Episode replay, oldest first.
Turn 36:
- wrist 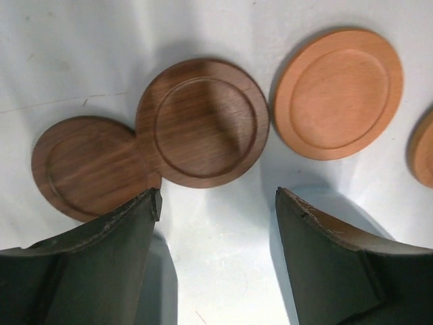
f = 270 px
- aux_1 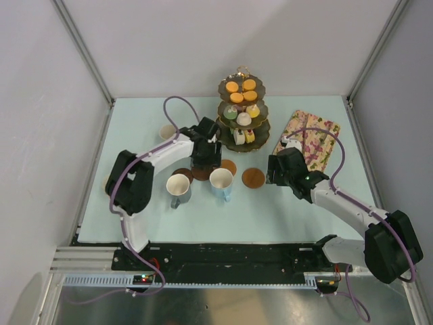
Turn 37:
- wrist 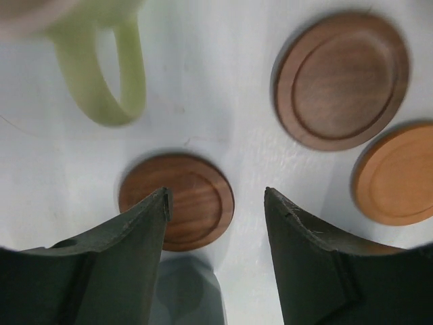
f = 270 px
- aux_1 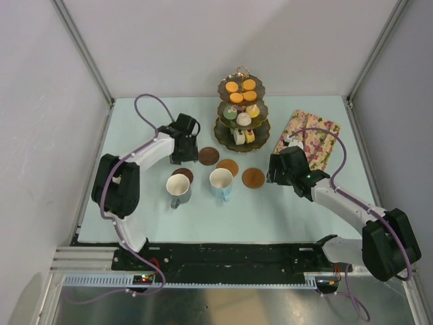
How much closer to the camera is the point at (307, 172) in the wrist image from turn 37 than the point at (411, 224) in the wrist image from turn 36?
4.5 cm.

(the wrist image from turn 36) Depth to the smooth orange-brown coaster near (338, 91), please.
Approximately 17.8 cm.

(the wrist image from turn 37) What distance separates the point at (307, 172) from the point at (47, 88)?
Approximately 19.4 cm.

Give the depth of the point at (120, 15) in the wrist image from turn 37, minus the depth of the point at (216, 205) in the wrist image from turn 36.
-7.0 cm.

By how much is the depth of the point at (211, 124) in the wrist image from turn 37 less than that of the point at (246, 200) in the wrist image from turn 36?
3.4 cm.

